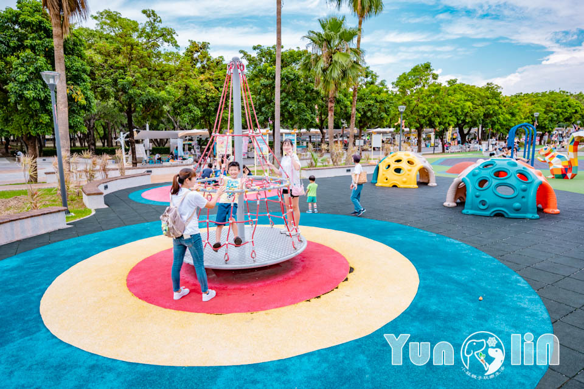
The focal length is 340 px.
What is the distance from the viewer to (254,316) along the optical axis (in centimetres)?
420

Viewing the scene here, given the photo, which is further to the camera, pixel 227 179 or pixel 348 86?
pixel 348 86

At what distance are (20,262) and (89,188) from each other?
599cm

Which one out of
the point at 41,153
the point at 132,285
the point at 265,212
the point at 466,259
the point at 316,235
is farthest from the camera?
the point at 41,153

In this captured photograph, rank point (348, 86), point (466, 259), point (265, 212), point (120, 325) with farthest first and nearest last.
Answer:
point (348, 86) > point (265, 212) > point (466, 259) > point (120, 325)

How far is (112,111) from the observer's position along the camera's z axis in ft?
125

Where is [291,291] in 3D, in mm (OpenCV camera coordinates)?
(-13, 1400, 4887)

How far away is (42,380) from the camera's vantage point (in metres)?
3.11

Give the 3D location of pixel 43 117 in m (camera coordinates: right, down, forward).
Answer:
(-12.24, -3.78, 16.73)

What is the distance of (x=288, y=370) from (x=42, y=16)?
20.7 m

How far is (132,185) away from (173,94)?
9.64 metres

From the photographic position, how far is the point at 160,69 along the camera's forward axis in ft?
84.0

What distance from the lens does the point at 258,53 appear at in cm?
2988

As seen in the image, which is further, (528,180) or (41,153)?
(41,153)

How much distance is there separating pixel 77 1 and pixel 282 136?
88.9ft

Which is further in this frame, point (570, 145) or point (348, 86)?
point (348, 86)

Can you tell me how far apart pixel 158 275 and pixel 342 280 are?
2.99m

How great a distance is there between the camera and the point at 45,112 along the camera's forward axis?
17.0 m

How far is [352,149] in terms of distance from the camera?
80.1ft

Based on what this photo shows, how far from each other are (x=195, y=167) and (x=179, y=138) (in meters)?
26.4

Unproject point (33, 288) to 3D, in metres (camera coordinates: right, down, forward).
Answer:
(-3.88, 1.41, 5.10)

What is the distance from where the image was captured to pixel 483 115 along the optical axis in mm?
48625

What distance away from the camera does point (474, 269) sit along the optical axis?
5680 mm
